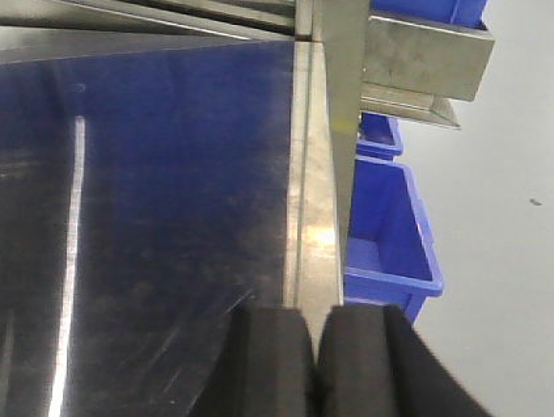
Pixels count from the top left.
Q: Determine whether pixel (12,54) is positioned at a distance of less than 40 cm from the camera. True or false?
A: False.
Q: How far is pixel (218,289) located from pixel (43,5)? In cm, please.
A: 42.0 cm.
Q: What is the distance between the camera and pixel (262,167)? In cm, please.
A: 40.3 cm.
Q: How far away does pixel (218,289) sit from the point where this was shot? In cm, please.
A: 30.8 cm.
